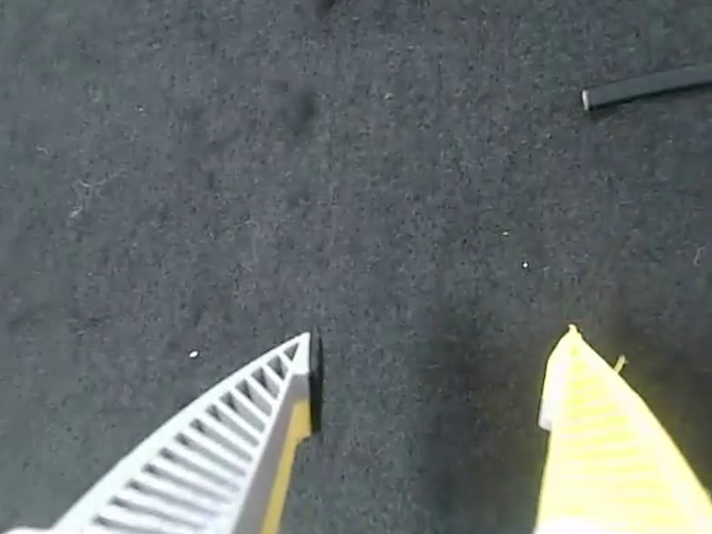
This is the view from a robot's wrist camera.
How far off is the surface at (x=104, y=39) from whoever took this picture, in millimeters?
It's 210 mm away.
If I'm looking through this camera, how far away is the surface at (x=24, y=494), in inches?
I'd say 7.0 in.
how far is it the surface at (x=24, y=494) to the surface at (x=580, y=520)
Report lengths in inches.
Around 6.3 in, point to point.
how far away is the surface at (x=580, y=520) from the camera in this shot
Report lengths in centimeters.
Its depth is about 7.7 cm.
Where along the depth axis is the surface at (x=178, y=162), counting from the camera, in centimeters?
About 19.0 cm.
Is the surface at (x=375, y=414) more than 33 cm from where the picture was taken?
no
